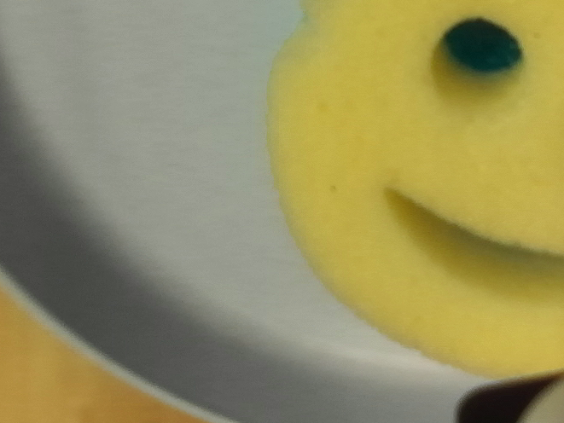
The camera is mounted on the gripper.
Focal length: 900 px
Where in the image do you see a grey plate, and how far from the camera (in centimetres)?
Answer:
x=99, y=81, 19 centimeters
